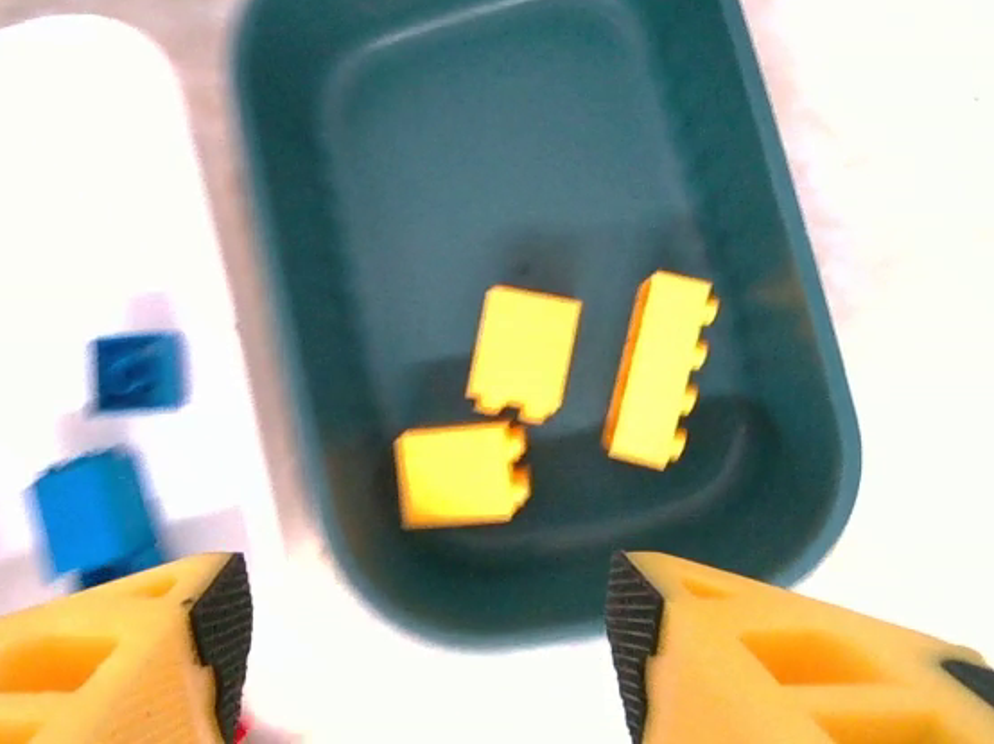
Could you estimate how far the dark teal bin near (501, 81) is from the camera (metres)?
0.287 m
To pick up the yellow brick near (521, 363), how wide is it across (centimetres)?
3.3 cm
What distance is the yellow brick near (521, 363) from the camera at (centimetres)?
24.7 cm
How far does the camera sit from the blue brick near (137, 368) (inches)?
11.2 in
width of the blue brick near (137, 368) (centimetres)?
3.5 cm
